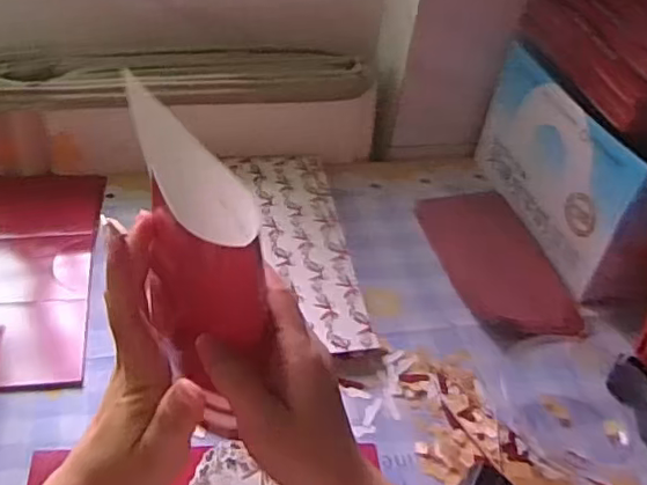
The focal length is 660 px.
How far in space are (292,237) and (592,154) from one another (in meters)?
0.278

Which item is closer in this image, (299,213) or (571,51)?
(571,51)

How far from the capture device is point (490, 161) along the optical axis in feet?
2.557

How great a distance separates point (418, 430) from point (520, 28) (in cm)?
42.1

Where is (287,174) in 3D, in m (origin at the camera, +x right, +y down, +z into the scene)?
(-0.043, -0.078, 0.739)

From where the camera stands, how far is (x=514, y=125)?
28.43 inches

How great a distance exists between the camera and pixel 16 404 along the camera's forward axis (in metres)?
0.511

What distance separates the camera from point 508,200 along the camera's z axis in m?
0.759

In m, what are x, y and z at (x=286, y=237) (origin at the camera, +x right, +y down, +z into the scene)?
(-0.040, -0.006, 0.667)

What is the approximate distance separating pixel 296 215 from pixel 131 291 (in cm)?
39.4

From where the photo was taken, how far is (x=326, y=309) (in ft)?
1.980

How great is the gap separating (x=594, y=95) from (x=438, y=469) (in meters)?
0.340

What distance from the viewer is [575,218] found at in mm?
658

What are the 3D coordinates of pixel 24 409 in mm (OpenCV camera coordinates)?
(-240, 133, 511)

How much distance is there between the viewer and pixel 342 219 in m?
0.708

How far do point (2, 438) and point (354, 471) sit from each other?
30.5 cm

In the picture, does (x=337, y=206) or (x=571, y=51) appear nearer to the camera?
(x=571, y=51)

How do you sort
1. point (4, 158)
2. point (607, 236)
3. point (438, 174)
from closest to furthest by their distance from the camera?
point (607, 236) → point (4, 158) → point (438, 174)

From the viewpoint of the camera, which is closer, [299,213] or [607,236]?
[607,236]

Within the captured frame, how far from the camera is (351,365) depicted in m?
0.583

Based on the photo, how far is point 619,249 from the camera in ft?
2.034

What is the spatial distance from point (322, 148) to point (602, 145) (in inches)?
11.25

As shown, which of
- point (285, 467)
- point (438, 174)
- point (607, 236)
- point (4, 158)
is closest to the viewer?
point (285, 467)
